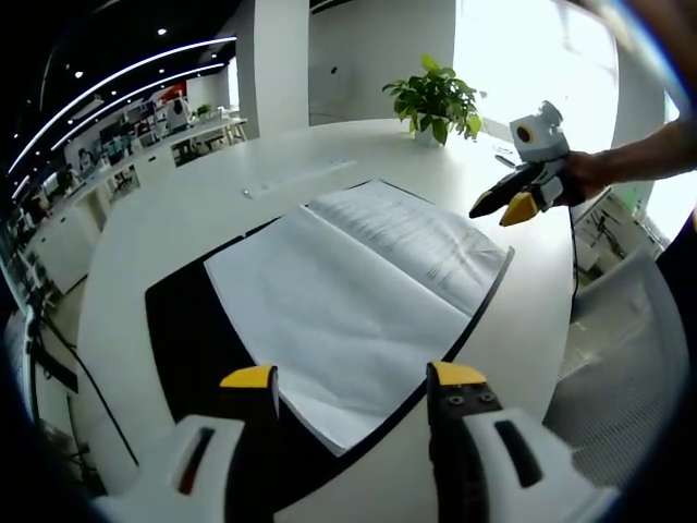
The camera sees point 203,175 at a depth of 55.3cm.
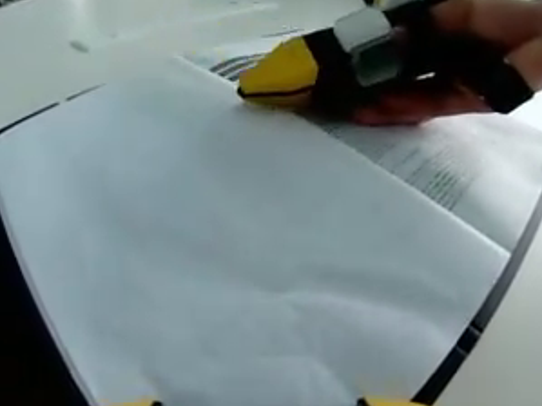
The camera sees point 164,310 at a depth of 14.3cm.
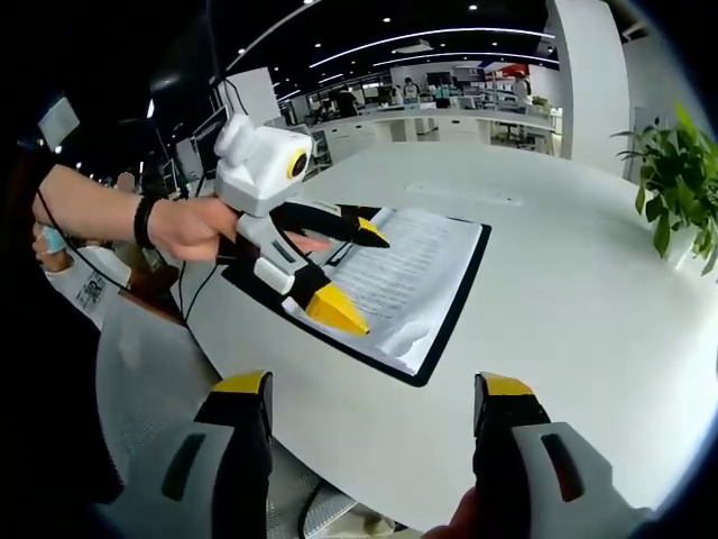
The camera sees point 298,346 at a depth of 28.3cm.
